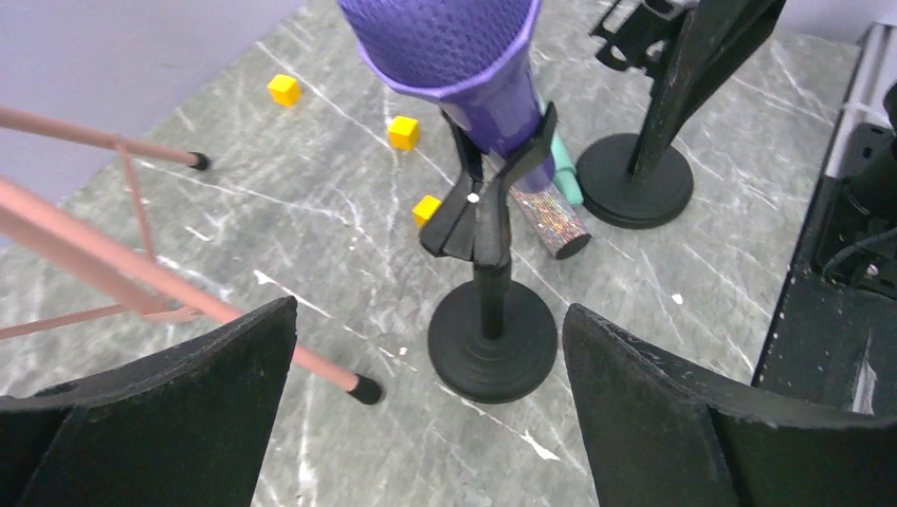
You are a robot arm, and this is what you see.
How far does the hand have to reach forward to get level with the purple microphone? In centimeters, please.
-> 2.2 centimeters
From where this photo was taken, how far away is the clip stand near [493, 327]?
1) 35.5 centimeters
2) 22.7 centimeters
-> 1
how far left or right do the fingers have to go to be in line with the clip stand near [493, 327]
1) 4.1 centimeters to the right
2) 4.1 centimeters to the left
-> 1
